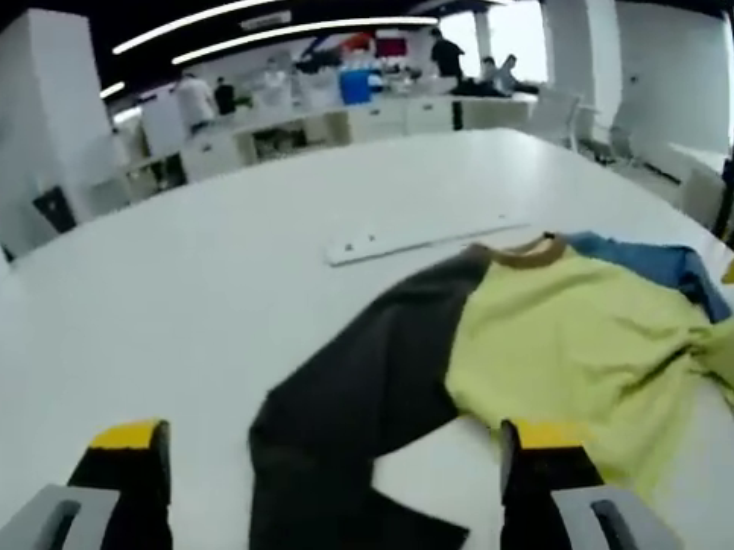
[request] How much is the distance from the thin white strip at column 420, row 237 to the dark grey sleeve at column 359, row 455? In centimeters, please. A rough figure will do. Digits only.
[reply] 28
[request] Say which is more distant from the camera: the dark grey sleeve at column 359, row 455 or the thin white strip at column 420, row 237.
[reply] thin white strip
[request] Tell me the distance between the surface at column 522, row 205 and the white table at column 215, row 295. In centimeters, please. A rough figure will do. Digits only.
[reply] 45
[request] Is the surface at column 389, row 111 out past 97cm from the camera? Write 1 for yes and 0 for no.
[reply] 1
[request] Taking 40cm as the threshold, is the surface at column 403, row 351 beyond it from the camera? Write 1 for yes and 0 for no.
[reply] 0
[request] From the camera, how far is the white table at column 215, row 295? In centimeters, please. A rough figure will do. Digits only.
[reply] 34
